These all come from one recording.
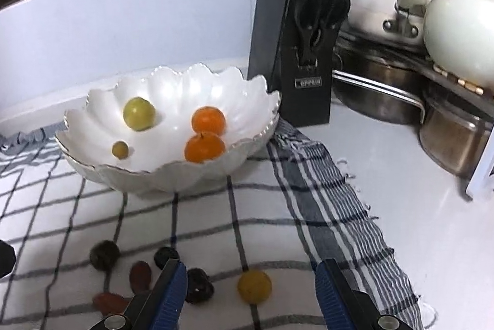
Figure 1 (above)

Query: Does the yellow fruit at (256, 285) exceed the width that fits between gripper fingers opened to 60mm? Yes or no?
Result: no
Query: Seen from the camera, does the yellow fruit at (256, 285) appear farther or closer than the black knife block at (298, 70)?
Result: closer
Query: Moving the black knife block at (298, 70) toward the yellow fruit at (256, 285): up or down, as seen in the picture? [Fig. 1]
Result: down
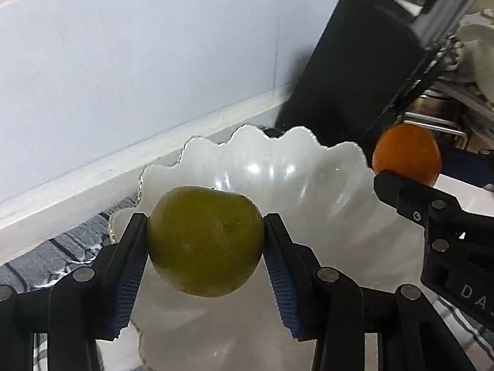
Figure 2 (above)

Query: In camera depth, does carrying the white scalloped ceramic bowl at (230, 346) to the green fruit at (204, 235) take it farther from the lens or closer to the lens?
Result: closer
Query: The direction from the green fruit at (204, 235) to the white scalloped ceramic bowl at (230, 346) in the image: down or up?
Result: down
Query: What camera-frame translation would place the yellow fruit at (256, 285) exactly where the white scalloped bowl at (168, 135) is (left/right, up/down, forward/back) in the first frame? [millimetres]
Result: 119mm left / 144mm up / 186mm forward
